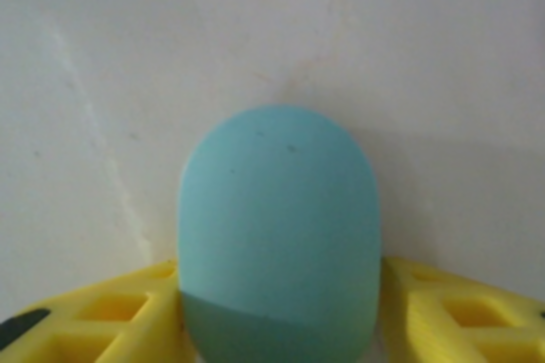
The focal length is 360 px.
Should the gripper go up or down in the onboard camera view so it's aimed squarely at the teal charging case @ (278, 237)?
Up

